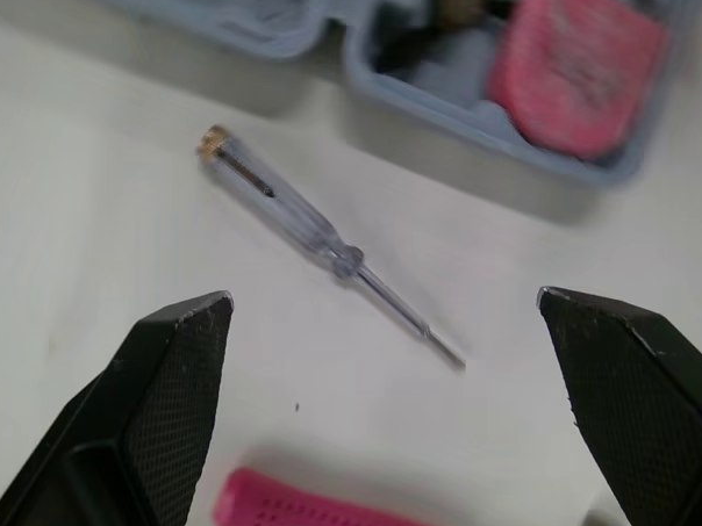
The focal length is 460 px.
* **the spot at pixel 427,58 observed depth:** 0.157 metres
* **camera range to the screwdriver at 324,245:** 0.164 metres
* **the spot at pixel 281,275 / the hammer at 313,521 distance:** 0.092 metres
